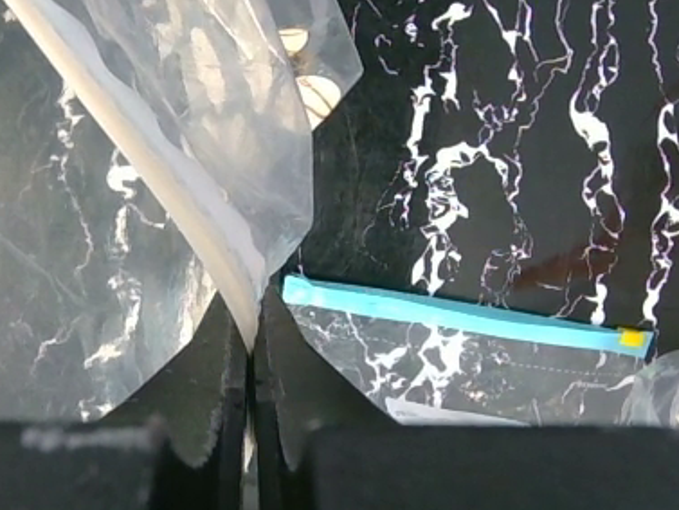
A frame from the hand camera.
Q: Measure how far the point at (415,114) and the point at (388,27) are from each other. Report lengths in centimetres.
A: 5 cm
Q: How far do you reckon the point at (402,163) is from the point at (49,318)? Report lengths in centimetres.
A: 22 cm
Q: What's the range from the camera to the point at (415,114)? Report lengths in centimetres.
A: 39 cm
